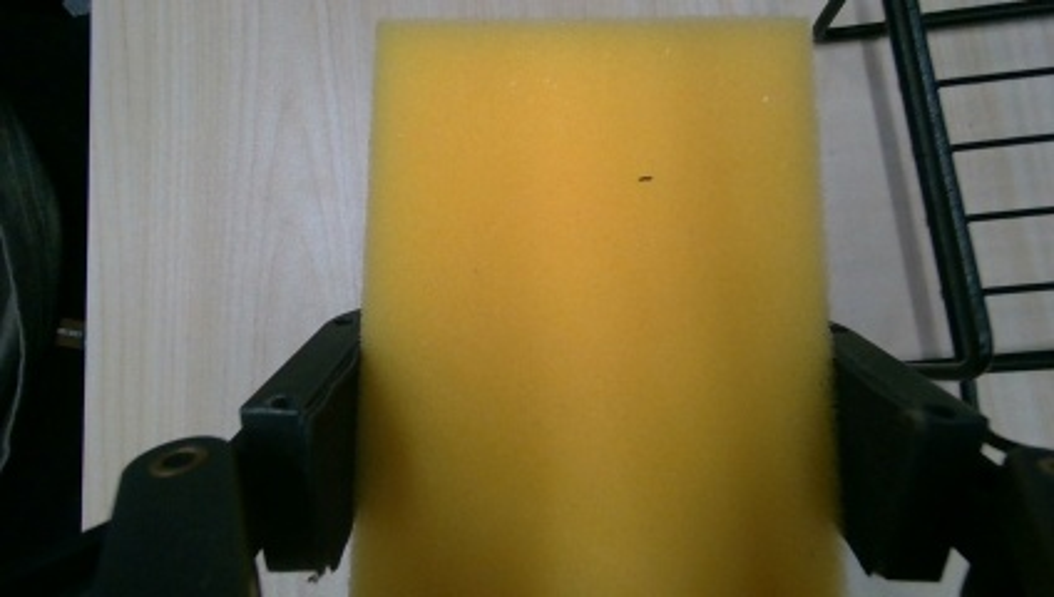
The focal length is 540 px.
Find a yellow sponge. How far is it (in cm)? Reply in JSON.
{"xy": [595, 424], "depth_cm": 6.7}
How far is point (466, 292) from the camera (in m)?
0.069
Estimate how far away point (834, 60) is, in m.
0.168
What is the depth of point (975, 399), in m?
0.151
